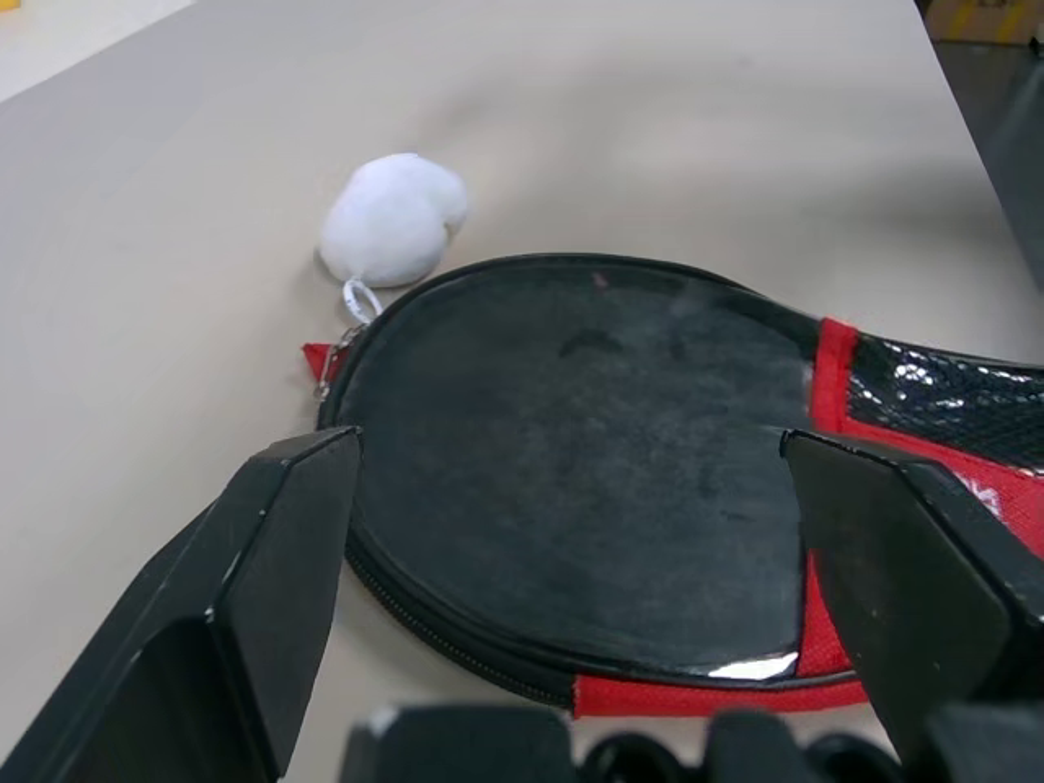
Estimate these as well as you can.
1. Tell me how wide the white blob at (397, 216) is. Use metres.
It's about 0.047 m across.
